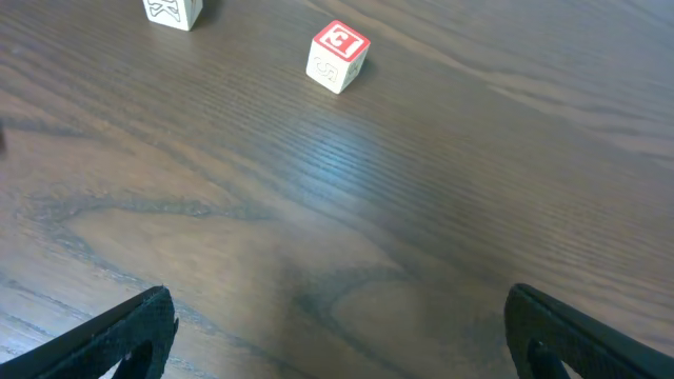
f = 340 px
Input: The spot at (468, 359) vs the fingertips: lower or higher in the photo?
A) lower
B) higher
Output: A
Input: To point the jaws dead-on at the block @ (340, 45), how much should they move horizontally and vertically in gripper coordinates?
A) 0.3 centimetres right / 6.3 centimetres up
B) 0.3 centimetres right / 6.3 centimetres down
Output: A
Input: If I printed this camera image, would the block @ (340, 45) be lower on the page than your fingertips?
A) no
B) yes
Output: A
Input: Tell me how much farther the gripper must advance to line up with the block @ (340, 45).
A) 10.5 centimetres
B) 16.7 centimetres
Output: B
